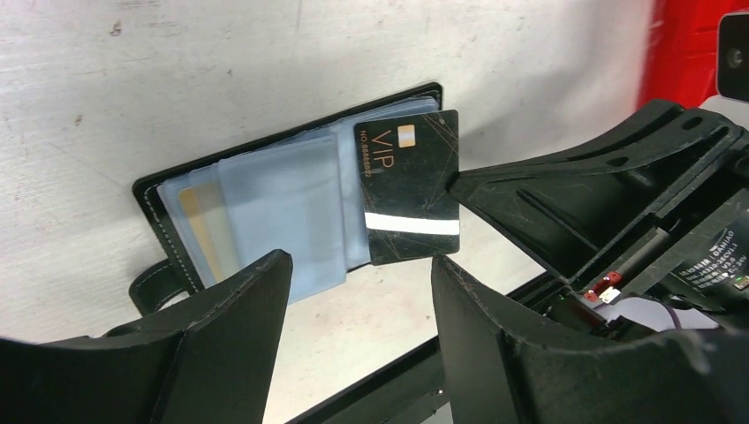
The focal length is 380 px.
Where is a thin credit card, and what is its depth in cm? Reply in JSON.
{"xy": [406, 146], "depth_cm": 19.6}
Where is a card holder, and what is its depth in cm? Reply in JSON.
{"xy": [207, 185], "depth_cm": 15.9}
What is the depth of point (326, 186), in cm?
19.1
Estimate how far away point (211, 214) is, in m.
0.167
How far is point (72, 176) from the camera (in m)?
0.138
